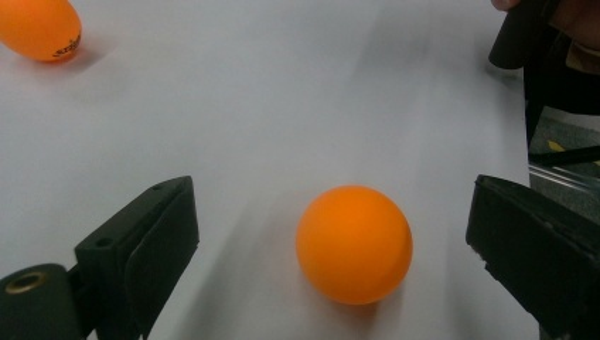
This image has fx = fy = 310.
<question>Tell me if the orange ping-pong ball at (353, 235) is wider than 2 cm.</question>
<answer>yes</answer>
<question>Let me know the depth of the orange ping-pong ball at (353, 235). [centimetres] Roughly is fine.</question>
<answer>9 cm</answer>
